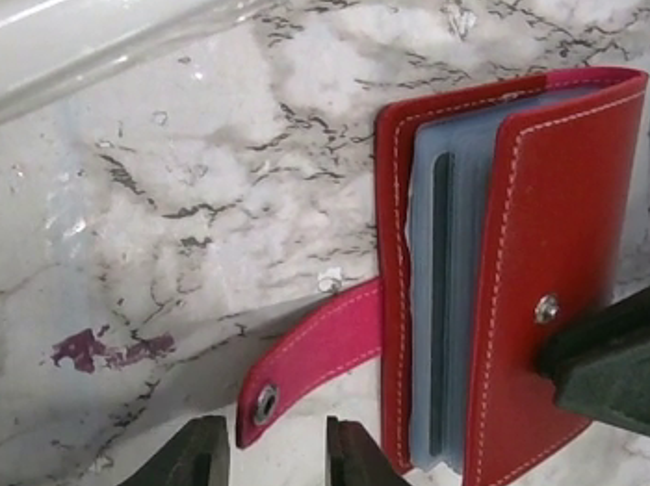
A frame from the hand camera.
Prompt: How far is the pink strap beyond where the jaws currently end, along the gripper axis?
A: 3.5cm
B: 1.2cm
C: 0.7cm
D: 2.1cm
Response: A

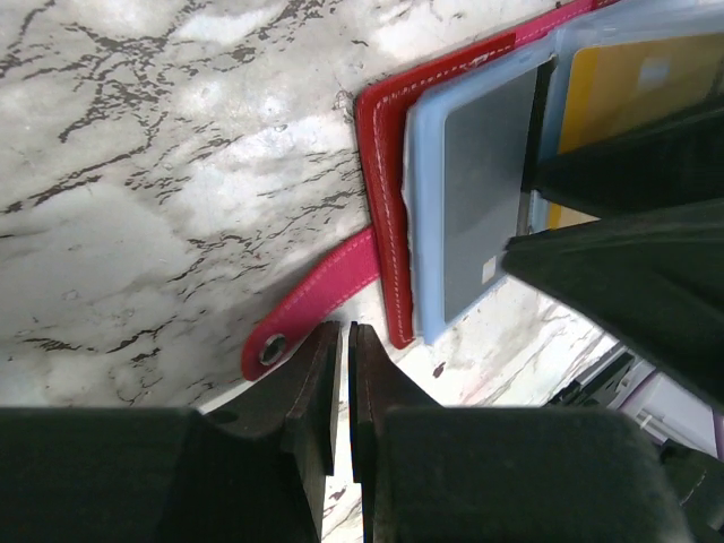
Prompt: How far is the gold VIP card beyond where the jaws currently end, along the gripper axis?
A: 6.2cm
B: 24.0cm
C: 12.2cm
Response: A

